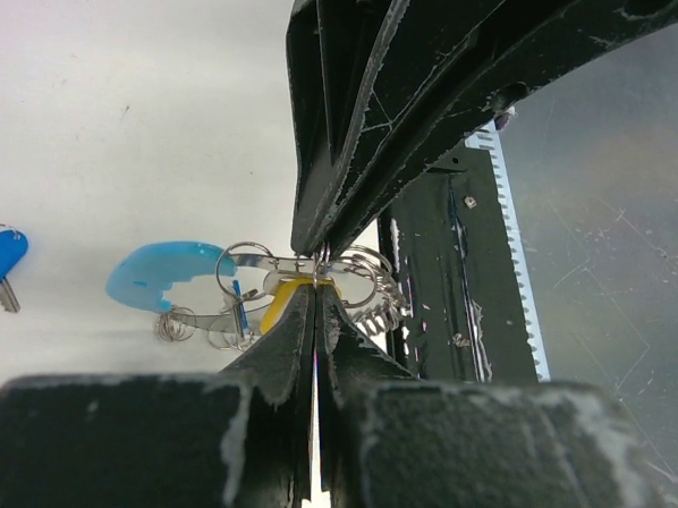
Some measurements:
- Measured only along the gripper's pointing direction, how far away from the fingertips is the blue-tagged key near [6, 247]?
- 9.1 cm
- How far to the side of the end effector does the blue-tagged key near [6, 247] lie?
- left by 19.5 cm
